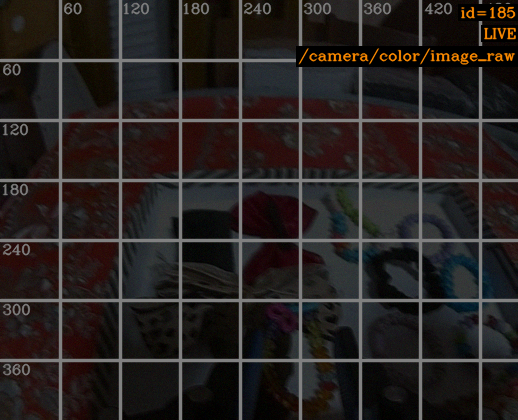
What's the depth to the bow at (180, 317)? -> It's 187 mm away.
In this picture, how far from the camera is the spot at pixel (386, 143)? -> Maybe 439 mm.
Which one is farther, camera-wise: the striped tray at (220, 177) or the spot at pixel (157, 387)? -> The more distant is the striped tray at (220, 177).
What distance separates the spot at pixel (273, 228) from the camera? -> Close to 258 mm.
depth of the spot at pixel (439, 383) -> Roughly 161 mm.
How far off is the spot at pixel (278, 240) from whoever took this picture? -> It's about 242 mm away.
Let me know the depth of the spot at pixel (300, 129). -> The depth is 456 mm.
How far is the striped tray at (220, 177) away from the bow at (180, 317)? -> 148 mm
